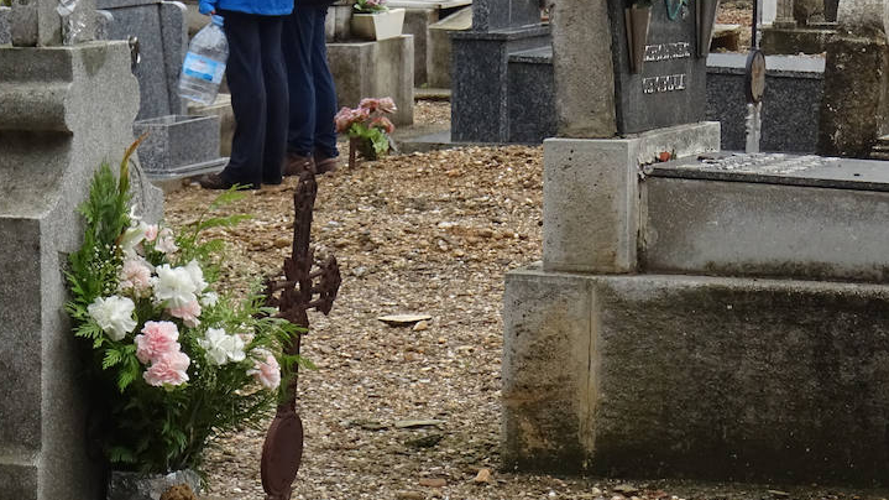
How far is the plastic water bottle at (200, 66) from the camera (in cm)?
958.6
